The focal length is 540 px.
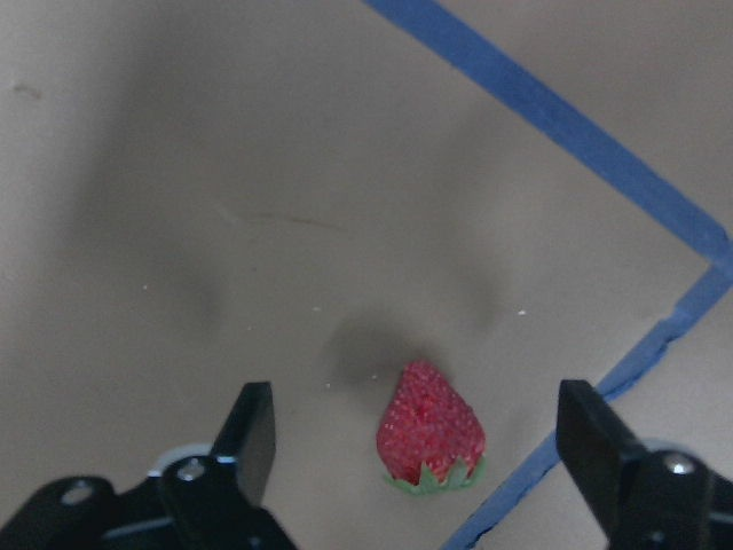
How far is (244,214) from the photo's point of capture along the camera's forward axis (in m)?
0.15

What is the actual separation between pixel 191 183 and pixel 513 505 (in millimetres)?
150

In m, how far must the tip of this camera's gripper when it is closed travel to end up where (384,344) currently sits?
0.02

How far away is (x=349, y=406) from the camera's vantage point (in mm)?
173

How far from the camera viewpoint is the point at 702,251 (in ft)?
0.51

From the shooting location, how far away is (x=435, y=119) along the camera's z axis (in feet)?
0.47

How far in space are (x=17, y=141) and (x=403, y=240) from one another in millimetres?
110

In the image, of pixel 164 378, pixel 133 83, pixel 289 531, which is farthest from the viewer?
pixel 289 531

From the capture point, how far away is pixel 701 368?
16.8 centimetres

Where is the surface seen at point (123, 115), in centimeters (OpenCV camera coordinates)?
(-6.8, -4.2, 14.4)

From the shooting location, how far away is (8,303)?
0.16 meters

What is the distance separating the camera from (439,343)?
0.544ft

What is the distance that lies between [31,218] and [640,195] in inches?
6.82

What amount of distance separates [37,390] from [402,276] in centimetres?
12.3

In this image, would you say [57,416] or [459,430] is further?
[57,416]

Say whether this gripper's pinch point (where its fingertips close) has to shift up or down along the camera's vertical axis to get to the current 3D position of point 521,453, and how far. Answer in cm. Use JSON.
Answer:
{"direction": "down", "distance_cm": 2.2}

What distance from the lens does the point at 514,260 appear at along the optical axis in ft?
0.51

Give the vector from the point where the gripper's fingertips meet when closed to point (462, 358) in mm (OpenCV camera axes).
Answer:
(16, -12, 8)

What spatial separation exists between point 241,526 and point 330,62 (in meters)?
0.11

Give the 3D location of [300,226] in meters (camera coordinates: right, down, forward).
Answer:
(-0.021, -0.013, 0.153)

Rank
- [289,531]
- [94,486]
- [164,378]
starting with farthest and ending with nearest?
[289,531], [164,378], [94,486]

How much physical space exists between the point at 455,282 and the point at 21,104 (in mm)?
129

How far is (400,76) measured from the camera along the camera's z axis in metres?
0.14

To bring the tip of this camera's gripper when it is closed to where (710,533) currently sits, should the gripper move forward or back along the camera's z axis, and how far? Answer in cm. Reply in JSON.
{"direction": "back", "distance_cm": 6.7}

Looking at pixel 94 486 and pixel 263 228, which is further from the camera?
pixel 263 228

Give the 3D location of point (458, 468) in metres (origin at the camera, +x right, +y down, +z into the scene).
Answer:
(0.023, 0.054, 0.147)

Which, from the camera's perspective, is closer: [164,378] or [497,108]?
[497,108]
